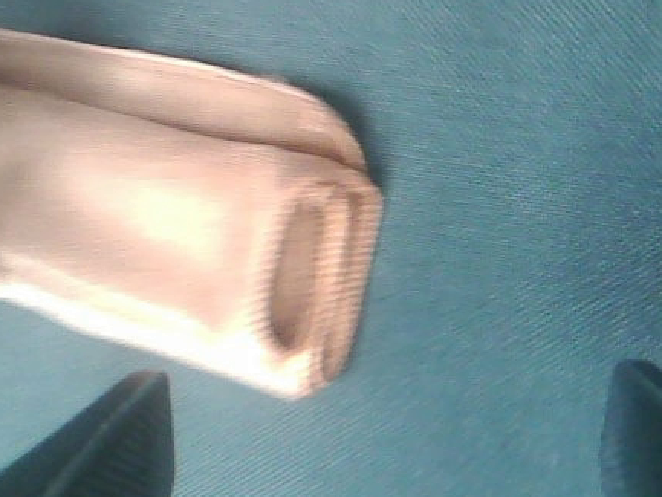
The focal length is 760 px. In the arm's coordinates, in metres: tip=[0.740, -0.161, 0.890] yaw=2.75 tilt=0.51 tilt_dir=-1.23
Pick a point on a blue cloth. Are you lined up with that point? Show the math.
Blue cloth: pixel (601, 83)
Where the gripper would land: (518, 327)
Gap right in the picture ≈ 0.025 m
Gap up in the picture ≈ 0.075 m
Picture right, in the arm's axes = (cos(yaw), sin(yaw)) = (cos(2.75), sin(2.75)) = (-0.924, 0.382)
Picture up, in the arm's axes = (-sin(yaw), cos(yaw)) = (-0.382, -0.924)
Move = gap right · picture right + gap up · picture up = 0.025 · (-0.924, 0.382) + 0.075 · (-0.382, -0.924) = (-0.052, -0.060) m
Target = tip + move = (0.740, -0.161) + (-0.052, -0.060) = (0.688, -0.221) m
Length of the move = √((-0.052)² + (-0.060)²) = 0.079 m
Lined up (within 0.02 m)? 0.079 ≥ 0.02, so no
